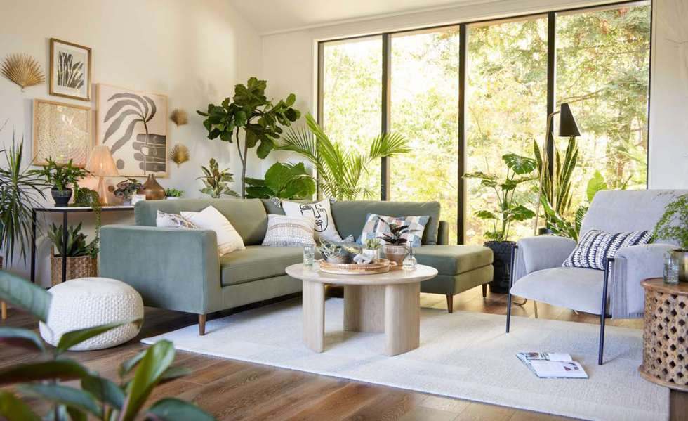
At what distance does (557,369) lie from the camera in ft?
9.12

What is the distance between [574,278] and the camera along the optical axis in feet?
10.3

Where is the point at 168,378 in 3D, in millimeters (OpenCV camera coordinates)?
(-212, 203, 707)

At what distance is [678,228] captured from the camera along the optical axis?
2801mm

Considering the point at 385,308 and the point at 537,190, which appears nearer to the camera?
the point at 385,308

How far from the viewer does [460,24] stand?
6.23 meters

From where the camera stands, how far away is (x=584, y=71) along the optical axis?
224 inches

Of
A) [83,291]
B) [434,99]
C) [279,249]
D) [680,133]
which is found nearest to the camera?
[83,291]

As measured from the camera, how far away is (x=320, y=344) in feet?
10.2

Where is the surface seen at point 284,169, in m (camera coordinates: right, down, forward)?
(-0.67, -0.46, 6.62)

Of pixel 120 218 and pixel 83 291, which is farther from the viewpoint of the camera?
pixel 120 218

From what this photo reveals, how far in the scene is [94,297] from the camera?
10.1 feet

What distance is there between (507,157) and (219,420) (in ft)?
13.0

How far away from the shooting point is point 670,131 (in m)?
5.19

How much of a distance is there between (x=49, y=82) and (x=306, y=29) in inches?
125

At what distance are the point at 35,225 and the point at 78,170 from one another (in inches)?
26.7

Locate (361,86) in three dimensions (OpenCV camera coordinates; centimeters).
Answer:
(21, -146, 690)

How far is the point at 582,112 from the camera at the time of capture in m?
5.69

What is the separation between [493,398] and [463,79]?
4.43m

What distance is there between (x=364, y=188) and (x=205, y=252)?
11.4 ft

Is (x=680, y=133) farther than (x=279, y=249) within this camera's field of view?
Yes

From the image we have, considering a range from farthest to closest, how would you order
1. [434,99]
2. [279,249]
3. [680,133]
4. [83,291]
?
[434,99] > [680,133] > [279,249] > [83,291]

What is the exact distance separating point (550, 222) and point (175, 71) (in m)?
4.05
